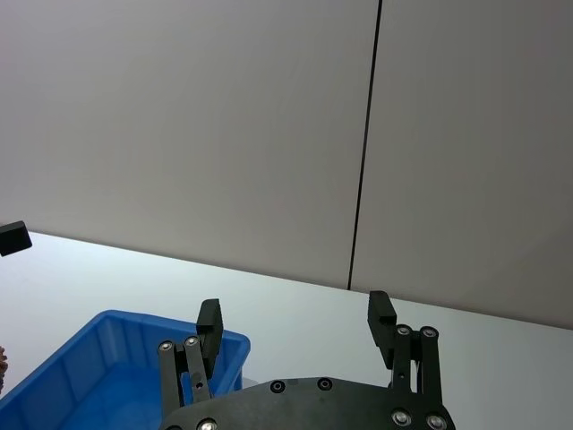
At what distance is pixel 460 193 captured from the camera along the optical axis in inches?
18.69

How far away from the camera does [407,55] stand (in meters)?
0.43

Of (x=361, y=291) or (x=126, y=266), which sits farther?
(x=126, y=266)

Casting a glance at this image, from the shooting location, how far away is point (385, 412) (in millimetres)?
103

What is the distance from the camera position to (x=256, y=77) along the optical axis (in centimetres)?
50.1

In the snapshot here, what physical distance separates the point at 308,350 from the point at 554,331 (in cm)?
34.7

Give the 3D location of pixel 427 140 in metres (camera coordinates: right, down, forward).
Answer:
(0.189, -0.099, 0.463)

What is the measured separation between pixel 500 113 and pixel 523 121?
0.03 m

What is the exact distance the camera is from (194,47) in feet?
1.68

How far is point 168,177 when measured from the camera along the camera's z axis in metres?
0.61

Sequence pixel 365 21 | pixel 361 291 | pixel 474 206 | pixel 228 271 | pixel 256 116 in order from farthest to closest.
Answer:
pixel 228 271 → pixel 361 291 → pixel 256 116 → pixel 474 206 → pixel 365 21

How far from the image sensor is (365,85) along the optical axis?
0.46 metres

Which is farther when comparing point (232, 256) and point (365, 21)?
point (232, 256)

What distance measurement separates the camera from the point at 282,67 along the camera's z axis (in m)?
0.49

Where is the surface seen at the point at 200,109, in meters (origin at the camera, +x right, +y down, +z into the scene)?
(-0.129, -0.164, 0.545)

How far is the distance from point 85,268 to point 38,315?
12.8 cm

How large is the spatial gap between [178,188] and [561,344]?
611 mm

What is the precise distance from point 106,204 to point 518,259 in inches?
27.38

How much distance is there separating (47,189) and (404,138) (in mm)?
680

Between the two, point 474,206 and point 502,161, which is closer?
point 502,161

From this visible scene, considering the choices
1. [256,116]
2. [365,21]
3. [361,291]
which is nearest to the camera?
[365,21]

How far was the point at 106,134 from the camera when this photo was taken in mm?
614

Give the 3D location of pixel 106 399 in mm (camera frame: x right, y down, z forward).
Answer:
(-190, 197, 374)
